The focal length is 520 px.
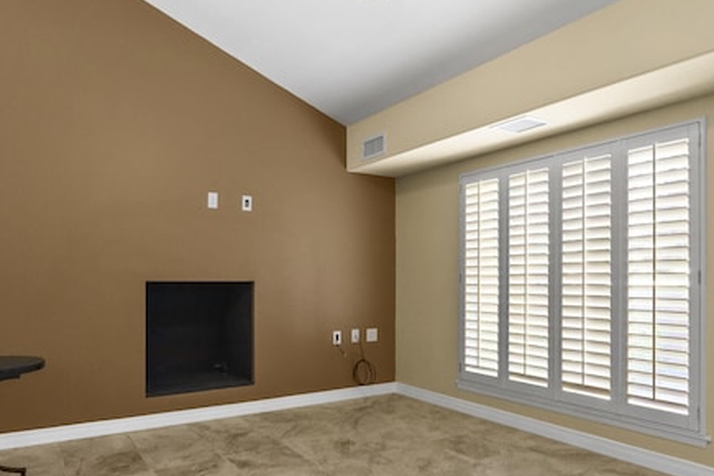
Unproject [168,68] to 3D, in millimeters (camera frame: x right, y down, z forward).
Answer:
(-1439, -1286, 3955)

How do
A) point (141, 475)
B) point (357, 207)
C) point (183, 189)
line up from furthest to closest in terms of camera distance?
point (357, 207)
point (183, 189)
point (141, 475)

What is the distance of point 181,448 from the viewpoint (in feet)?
10.7

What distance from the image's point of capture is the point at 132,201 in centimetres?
372

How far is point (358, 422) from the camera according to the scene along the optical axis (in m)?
3.96

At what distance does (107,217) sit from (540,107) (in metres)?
2.94

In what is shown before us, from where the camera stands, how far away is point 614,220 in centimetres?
335

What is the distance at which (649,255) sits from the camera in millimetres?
3175

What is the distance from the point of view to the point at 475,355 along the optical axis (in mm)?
4284

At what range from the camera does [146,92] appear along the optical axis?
385 centimetres

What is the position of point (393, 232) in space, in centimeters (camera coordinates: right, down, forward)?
(35, -5, 520)

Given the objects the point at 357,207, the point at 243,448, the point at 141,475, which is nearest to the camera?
the point at 141,475

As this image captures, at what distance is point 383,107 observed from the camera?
4.49 metres

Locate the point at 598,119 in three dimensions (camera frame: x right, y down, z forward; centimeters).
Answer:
(150, -74, 341)

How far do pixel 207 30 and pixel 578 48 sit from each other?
8.67 ft

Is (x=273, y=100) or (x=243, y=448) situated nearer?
(x=243, y=448)

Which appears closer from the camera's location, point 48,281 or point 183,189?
point 48,281

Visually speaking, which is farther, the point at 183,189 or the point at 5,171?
the point at 183,189

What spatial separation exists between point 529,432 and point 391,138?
248 centimetres

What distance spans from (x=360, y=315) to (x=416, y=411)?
3.37ft

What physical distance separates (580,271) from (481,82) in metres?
1.41

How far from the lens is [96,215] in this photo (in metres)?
3.57

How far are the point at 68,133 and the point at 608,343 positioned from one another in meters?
3.81
